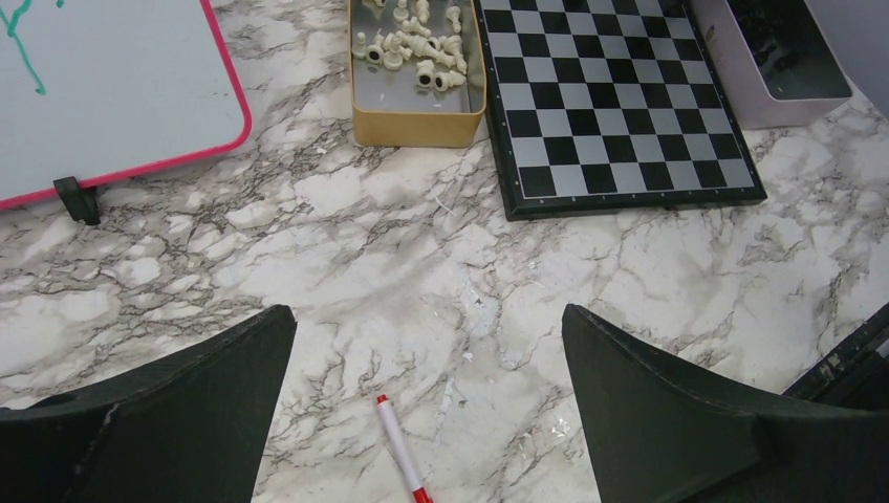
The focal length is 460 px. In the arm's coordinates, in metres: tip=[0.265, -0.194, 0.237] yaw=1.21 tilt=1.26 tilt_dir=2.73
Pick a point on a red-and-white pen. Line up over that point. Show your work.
Red-and-white pen: pixel (384, 406)
Spot straight below the gripper: (387, 388)
Error right in the image: about -0.002 m
Error up in the image: about -0.014 m
Image right, in the arm's axes = (cos(yaw), sin(yaw)) = (cos(1.21), sin(1.21)) = (0.353, 0.936)
Image up, in the arm's axes = (-sin(yaw), cos(yaw)) = (-0.936, 0.353)
Move = error right * image right + error up * image up = -0.002 * (0.353, 0.936) + (-0.014) * (-0.936, 0.353) = (0.012, -0.007) m
Target = tip + move = (0.265, -0.194) + (0.012, -0.007) = (0.277, -0.201) m
Distance to move = sqrt(0.012^2 + (-0.007)^2) = 0.014 m
Lined up before moving (within 0.02 m)? 0.014 < 0.02, so yes
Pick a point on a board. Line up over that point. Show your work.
Board: pixel (615, 133)
Spot straight below the gripper: (387, 388)
Error right in the image: about 0.214 m
Error up in the image: about 0.248 m
Image right, in the arm's axes = (cos(yaw), sin(yaw)) = (cos(1.21), sin(1.21)) = (0.353, 0.936)
Image up, in the arm's axes = (-sin(yaw), cos(yaw)) = (-0.936, 0.353)
Move = error right * image right + error up * image up = 0.214 * (0.353, 0.936) + 0.248 * (-0.936, 0.353) = (-0.157, 0.288) m
Target = tip + move = (0.265, -0.194) + (-0.157, 0.288) = (0.108, 0.094) m
Distance to move = sqrt((-0.157)^2 + 0.288^2) = 0.328 m
Lined up before moving (within 0.02 m)? 0.328 >= 0.02, so no
